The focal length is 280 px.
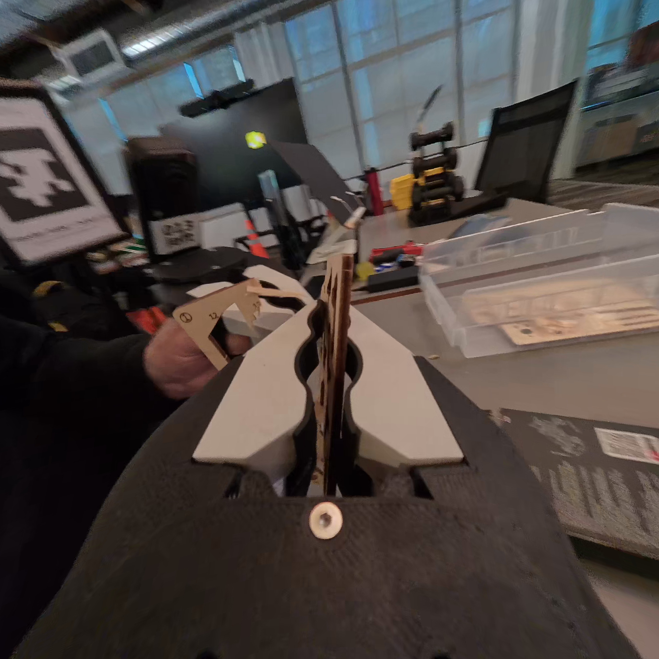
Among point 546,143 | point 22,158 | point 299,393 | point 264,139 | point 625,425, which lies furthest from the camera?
point 264,139

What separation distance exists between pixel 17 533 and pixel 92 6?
18.344 ft

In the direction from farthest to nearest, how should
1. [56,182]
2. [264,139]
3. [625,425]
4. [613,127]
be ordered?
[613,127] → [264,139] → [56,182] → [625,425]

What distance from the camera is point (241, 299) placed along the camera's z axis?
0.158 metres

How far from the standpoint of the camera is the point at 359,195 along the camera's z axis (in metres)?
2.255

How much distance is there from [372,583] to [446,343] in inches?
15.30

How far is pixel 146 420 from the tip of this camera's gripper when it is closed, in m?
0.263

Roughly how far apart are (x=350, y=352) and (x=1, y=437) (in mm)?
307

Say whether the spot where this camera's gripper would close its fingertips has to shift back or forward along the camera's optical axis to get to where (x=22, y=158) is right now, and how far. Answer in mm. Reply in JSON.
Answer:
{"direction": "forward", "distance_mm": 392}

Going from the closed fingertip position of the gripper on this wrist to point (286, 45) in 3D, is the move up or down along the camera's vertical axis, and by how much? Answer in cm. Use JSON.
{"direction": "up", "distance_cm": 394.9}

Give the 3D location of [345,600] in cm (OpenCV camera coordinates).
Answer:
(0.2, 4.0, 4.1)

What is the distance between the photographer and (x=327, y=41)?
381.8 centimetres

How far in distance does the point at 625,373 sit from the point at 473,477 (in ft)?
1.142

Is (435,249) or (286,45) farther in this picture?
(286,45)

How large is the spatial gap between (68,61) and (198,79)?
1.499 m

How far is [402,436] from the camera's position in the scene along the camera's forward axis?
6.9 cm

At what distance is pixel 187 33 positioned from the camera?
3.315m

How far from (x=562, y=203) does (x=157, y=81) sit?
5.727 metres

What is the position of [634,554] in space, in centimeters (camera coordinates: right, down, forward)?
(17.1, 12.7, 15.5)

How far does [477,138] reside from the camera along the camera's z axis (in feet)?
13.757

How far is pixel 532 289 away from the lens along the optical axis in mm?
294

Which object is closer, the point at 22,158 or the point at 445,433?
the point at 445,433

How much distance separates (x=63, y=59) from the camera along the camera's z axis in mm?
3346

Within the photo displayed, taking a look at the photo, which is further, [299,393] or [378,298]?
[378,298]

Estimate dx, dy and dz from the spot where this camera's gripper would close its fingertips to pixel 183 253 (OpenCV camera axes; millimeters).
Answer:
(-125, -50, 83)

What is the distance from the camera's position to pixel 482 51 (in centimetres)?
374.2

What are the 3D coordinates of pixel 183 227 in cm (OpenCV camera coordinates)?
(-11.7, -8.1, 22.0)
